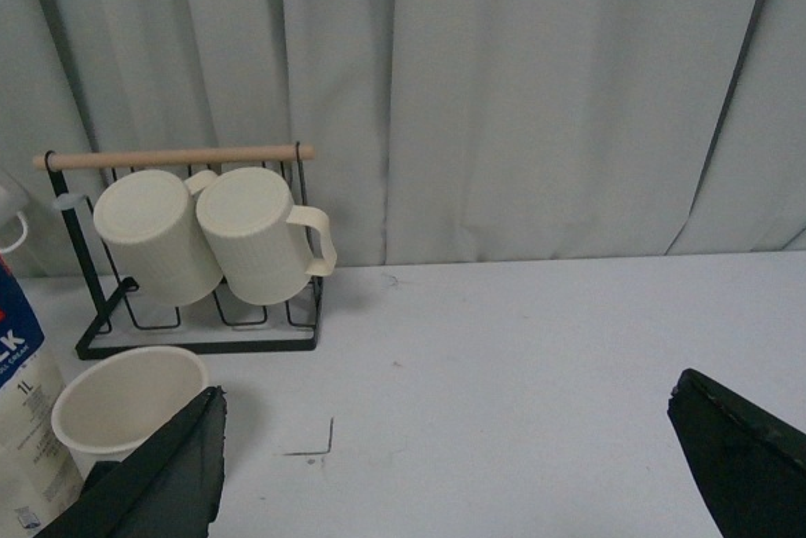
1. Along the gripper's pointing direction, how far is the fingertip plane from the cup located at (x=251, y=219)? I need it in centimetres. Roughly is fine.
Around 31 cm forward.
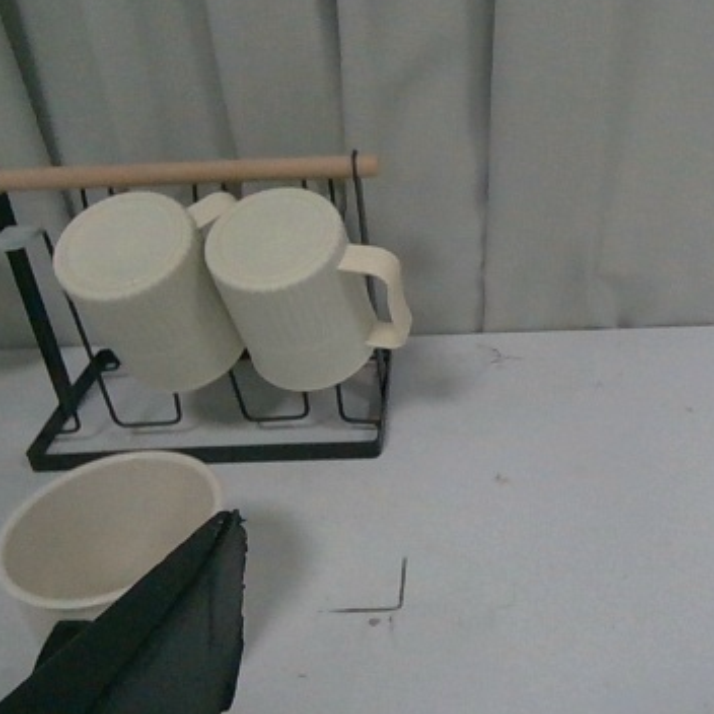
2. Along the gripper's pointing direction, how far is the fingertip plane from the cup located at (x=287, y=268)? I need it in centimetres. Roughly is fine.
Around 30 cm forward.
